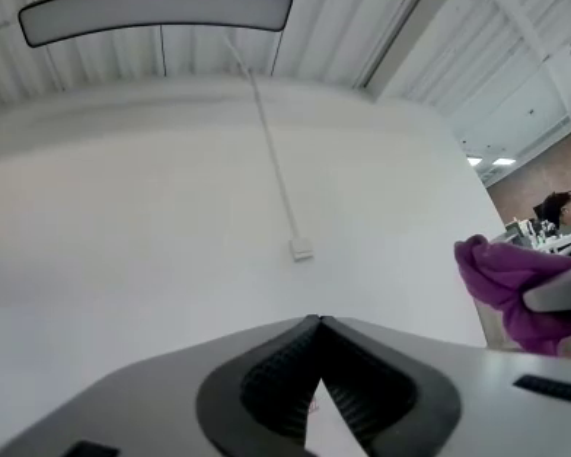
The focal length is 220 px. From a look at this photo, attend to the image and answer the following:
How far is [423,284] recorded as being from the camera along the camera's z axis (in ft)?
3.04

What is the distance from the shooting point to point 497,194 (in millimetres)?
3717

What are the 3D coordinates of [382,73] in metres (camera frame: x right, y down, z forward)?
(0.705, -1.172, 1.319)

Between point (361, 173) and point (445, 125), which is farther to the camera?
point (445, 125)

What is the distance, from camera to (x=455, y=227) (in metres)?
1.13

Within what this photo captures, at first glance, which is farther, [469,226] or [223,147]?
[469,226]

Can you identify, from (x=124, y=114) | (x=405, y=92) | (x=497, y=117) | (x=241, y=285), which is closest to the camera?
(x=241, y=285)

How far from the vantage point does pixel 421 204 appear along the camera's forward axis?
1129mm

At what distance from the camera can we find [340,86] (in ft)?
4.70

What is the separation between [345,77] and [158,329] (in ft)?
6.18

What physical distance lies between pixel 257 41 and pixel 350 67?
0.72 m

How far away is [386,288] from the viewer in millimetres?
879

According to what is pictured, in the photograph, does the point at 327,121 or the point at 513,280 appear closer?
the point at 513,280

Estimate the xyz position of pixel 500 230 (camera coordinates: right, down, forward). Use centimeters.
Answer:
(169.9, 5.1, 127.5)

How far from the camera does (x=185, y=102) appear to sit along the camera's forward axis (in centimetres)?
103.9

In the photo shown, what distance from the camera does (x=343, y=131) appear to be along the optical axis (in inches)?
47.56

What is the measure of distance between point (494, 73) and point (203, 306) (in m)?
3.11

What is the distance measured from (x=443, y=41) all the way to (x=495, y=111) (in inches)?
69.75

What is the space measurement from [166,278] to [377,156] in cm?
123.3

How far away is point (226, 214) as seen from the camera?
0.86 m

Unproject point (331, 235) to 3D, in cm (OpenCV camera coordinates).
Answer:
(19.5, 2.9, 92.5)

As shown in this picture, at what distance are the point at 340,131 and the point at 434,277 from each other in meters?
0.98

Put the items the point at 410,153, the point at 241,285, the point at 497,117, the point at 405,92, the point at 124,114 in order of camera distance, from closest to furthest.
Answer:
the point at 241,285 → the point at 124,114 → the point at 410,153 → the point at 405,92 → the point at 497,117
